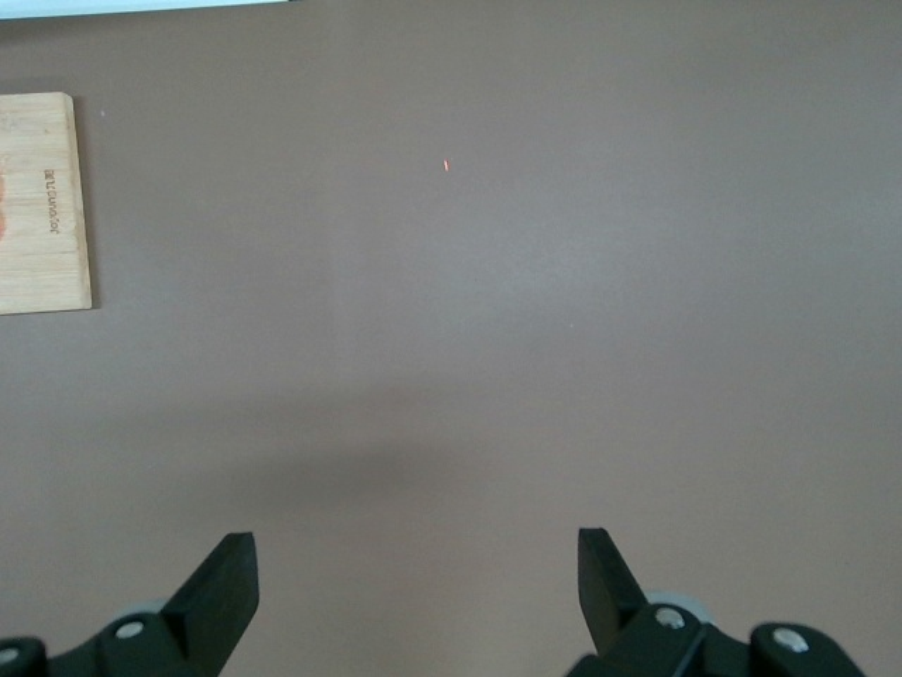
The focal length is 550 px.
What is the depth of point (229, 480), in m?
0.632
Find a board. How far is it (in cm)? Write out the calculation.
Position in the image: (45, 275)
Edge pixels: (45, 93), (45, 310)
Apparent size = 310 − 93 = 217 px
True size ≈ 23.6 cm
Depth = focal length × true size ÷ apparent size = 550 × 23.6 ÷ 217 = 59.8 cm
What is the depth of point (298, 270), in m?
0.618
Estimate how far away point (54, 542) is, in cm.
63.5
